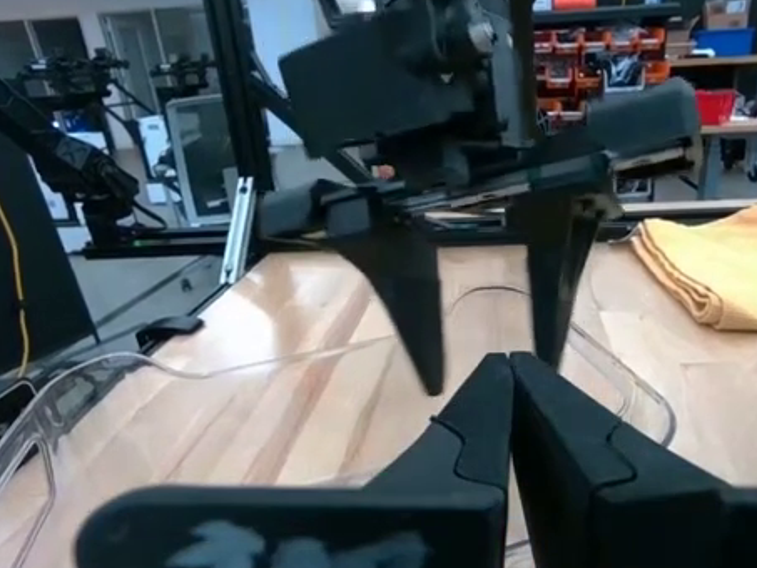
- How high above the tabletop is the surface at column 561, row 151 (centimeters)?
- Its height is 19.7 cm.
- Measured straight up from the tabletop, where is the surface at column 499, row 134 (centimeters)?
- Its height is 20.3 cm.
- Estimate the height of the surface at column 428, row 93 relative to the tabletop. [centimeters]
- It's 22.1 cm up.
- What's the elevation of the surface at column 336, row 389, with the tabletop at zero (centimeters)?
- It's 0.0 cm up.
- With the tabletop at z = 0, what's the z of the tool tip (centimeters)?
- The tips are 17.1 cm up.
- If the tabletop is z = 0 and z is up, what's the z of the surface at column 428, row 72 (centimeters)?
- It's 22.7 cm up.
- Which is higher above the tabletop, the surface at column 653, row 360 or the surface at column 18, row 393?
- The surface at column 18, row 393 is higher.
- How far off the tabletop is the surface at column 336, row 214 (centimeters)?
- It's 17.3 cm up.
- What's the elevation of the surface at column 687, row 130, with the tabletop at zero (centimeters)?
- It's 20.5 cm up.
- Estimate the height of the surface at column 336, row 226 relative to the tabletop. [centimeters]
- Its height is 16.9 cm.
